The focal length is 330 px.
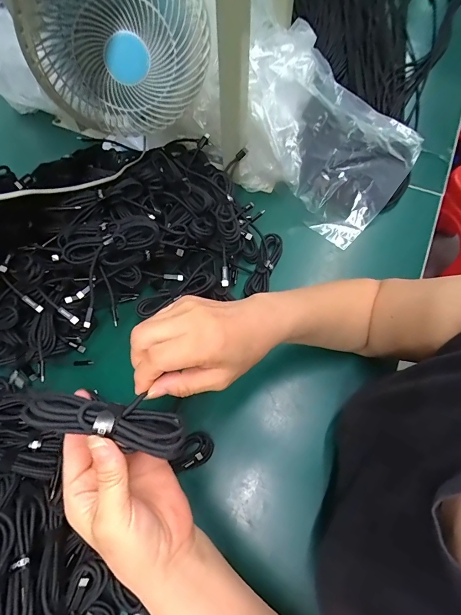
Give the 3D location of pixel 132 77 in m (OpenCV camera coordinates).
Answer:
(-0.114, -0.266, 0.384)

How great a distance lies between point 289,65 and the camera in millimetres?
453

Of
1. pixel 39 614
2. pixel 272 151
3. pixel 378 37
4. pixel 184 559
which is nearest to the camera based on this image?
pixel 184 559

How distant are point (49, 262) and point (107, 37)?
267mm

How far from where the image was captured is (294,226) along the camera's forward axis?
0.535 meters

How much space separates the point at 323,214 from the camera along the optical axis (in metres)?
0.521

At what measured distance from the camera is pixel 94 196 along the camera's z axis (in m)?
0.433

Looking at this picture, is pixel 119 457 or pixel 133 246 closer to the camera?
pixel 119 457

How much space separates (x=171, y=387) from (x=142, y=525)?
90 mm

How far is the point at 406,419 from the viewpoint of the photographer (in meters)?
0.254

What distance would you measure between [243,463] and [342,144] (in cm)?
63.2

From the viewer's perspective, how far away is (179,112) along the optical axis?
0.460 metres

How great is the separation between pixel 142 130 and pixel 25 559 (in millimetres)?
494

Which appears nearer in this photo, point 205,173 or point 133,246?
point 133,246

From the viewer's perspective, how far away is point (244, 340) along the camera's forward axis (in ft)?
0.818

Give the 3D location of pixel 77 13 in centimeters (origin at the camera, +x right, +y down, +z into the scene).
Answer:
(-15.4, -29.5, 33.3)

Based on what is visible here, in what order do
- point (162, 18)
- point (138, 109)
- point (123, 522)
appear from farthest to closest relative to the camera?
point (138, 109)
point (162, 18)
point (123, 522)

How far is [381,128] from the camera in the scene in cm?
53.3

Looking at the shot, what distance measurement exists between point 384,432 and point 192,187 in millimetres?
380

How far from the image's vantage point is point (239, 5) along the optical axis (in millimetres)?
351

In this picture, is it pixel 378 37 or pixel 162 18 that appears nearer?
pixel 162 18

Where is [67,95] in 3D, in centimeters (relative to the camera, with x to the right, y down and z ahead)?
(-19.8, -25.6, 40.0)

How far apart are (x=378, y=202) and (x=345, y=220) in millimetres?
57
